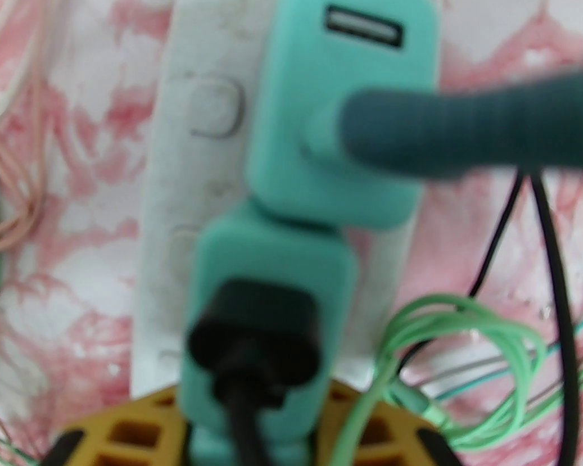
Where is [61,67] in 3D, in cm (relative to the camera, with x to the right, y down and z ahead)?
(-9.4, -6.9, 12.2)

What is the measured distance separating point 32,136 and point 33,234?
4.4 cm

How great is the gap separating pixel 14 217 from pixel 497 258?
0.677ft

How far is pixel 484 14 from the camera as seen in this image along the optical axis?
111 mm

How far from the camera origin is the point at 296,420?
0.06 metres

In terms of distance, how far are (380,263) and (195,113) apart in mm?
62

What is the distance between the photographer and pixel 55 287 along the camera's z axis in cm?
14.2

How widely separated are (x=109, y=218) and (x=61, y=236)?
2.7cm

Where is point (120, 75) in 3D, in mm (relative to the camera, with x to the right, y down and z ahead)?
(-64, -60, 123)

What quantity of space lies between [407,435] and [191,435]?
43 mm

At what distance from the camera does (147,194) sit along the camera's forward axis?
94 mm

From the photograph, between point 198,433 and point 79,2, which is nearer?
point 198,433

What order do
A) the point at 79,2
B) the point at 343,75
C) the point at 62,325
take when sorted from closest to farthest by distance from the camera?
1. the point at 343,75
2. the point at 79,2
3. the point at 62,325

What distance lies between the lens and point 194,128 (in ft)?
0.29

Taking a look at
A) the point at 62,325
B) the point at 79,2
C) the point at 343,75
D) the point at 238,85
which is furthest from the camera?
the point at 62,325

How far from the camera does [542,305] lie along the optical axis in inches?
5.26

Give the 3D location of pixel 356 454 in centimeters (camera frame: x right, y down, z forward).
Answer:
(1.3, 4.1, 5.9)

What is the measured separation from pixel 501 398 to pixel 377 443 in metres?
0.12

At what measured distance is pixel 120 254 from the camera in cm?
13.7

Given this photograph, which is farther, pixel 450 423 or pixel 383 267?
pixel 450 423

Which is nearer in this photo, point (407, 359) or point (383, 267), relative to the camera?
point (383, 267)

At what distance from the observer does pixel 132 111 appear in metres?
0.12

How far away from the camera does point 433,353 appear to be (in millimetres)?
139
